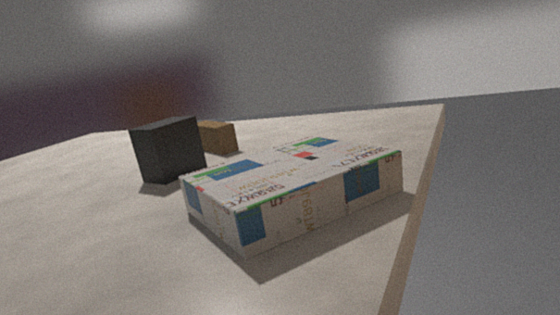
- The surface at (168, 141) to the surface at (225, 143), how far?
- 10cm
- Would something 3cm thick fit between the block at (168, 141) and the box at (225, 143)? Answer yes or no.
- yes
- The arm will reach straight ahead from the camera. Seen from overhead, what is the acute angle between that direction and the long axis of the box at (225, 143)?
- 34°
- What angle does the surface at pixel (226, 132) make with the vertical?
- 0°
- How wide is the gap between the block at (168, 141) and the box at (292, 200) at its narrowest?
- 9cm
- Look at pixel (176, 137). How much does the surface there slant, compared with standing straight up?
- 0°
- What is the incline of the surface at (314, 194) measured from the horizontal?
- 90°
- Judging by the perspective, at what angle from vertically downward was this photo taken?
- 75°
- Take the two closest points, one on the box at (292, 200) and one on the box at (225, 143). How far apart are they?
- 15cm
